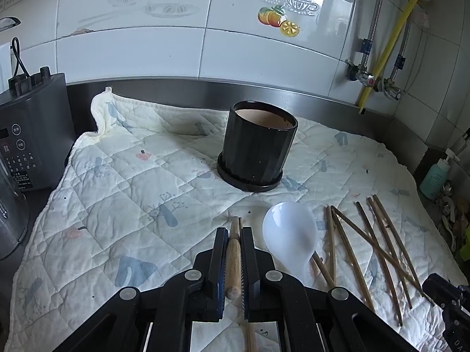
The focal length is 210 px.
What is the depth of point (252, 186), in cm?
32.9
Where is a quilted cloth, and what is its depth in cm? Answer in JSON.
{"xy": [131, 186], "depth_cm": 29.2}
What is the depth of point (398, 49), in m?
0.390
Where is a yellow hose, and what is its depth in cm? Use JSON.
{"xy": [392, 37], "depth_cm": 35.0}
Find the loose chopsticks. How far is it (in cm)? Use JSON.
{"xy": [371, 238], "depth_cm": 28.9}
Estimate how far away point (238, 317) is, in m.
0.181
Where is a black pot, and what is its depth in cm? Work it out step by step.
Position in the image: (256, 148)
Edges: (224, 139), (287, 155)
Apparent span = √((287 - 224)² + (155 - 139)²) = 65 px
True span ≈ 9.8 cm
Distance from the camera = focal length · true span / apparent span = 210 · 9.8 / 65 = 31.7 cm
